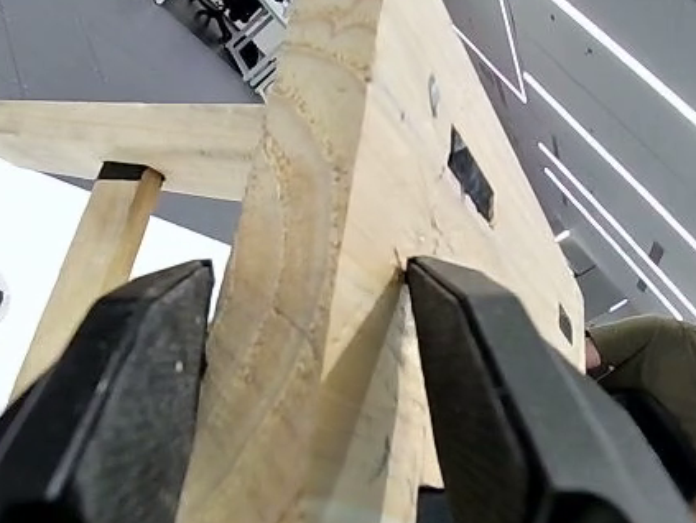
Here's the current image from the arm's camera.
**I'd like the distance from the camera to the seat board at pixel column 348, row 178. Measure in cm. A rough figure will do.**
9 centimetres.

**Can you tell me whether the point at column 489, row 372 or the point at column 385, row 83 is closer to the camera?**
Closer: the point at column 489, row 372

**What's the straight distance from the point at column 254, row 502 over to the seat board at pixel column 348, row 178, in cm? A rough figure will do.**
The distance is about 6 centimetres.

**What depth would a depth sensor at the camera report for the point at column 348, row 132, in cm? A rough figure will do.**
Estimated at 9 centimetres.

**I want the one farther from the camera, the point at column 275, row 443 or the point at column 486, row 216.**
The point at column 486, row 216 is further.

**How far is the point at column 254, row 502 from me, looking through this camera, in cm? A rough figure will do.**
Approximately 7 centimetres.

**Please estimate how far the point at column 486, row 216 lies from the point at column 374, row 405. Measure in cm. A rough figure will do.**
The distance is about 8 centimetres.

**depth from camera for the point at column 374, row 405
Measure in cm. A rough figure will do.**
Roughly 9 centimetres.

